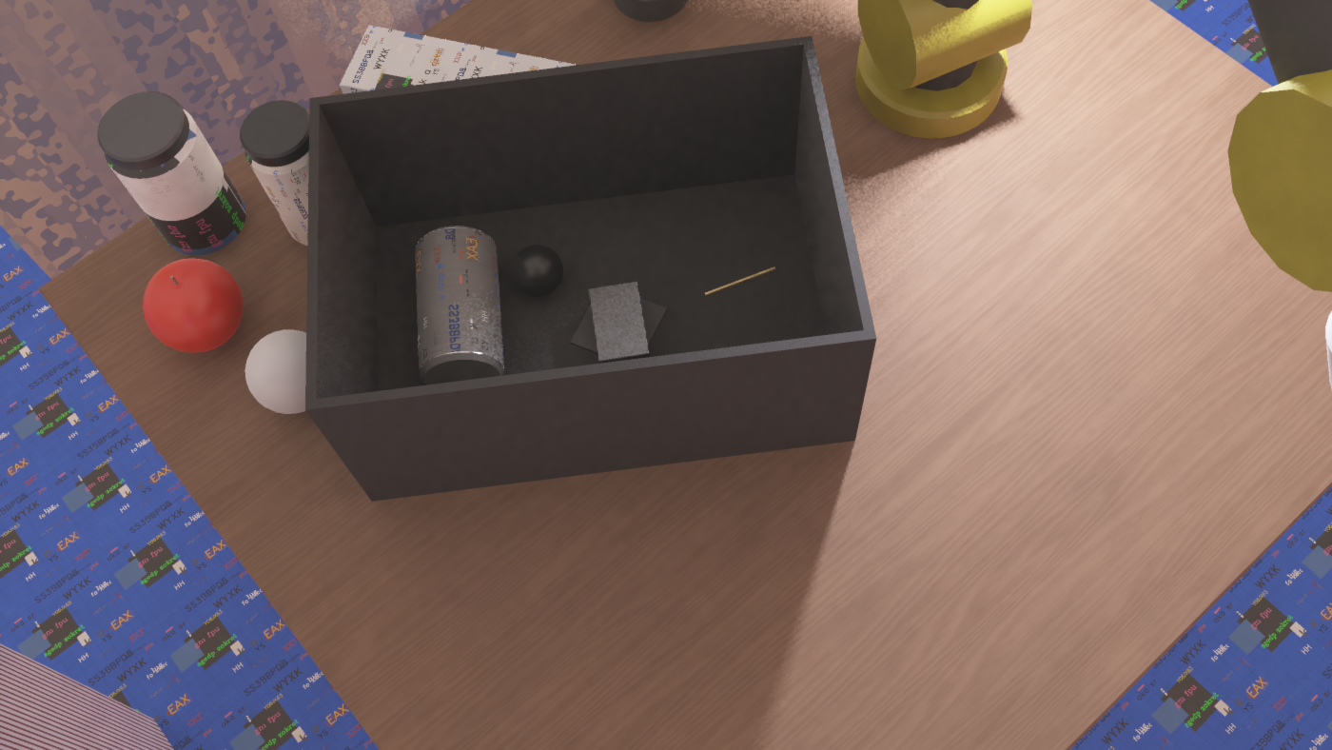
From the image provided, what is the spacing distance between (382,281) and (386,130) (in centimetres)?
14.3

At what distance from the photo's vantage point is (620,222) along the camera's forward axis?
109.0 centimetres

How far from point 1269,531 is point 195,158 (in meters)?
0.873

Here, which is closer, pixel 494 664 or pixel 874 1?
pixel 494 664

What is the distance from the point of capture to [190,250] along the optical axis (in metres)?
1.087

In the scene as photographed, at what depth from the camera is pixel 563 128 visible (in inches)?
39.79

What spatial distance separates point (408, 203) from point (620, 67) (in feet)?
0.777

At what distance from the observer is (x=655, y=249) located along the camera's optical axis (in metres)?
1.076

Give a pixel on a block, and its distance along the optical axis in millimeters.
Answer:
(618, 323), 1009 millimeters

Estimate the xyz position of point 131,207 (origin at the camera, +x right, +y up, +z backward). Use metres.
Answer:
(-0.622, 0.196, -1.481)

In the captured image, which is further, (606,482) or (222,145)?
(222,145)

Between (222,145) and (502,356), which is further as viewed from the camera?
(222,145)

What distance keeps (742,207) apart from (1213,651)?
111.5 cm

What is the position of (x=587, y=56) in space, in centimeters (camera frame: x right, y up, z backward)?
(-7.3, 29.4, -117.7)

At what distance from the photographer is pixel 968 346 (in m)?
1.024

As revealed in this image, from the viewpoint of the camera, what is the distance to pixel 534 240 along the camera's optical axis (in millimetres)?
1087

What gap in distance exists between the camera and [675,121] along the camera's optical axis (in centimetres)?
101.8

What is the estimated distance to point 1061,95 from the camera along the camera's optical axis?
1.130m
